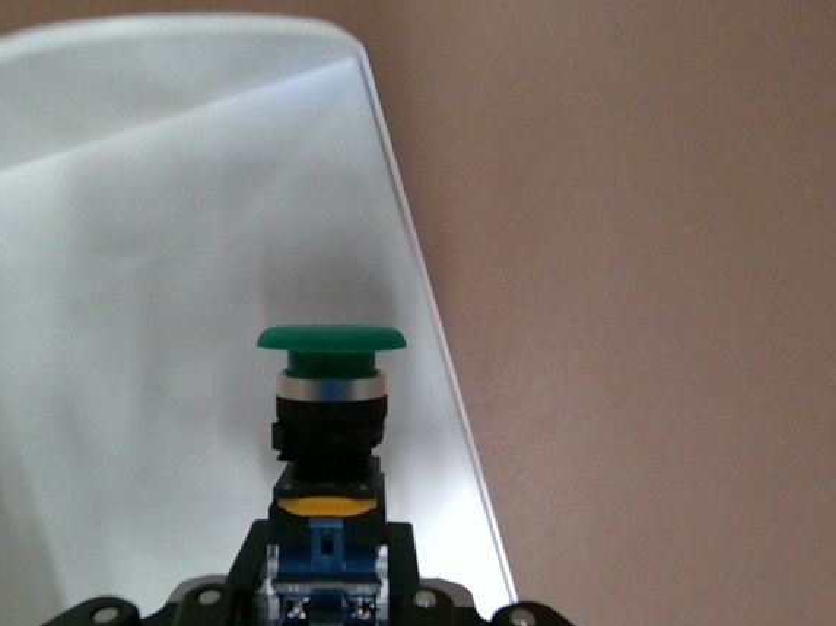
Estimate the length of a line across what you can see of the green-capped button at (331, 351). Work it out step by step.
Real size ≈ 1.3 cm
Edge pixels: (331, 326), (331, 377)
Apparent size = 377 - 326 = 51 px
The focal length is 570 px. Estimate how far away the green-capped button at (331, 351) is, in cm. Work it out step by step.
Distance = focal length × real size / apparent size = 570 × 1.3 / 51 = 14.5 cm
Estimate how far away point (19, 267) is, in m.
0.21
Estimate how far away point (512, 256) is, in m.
0.27
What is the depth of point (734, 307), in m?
0.26
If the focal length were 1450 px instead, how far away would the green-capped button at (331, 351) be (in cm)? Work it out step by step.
Distance = focal length × real size / apparent size = 1450 × 1.3 / 51 = 37.0 cm
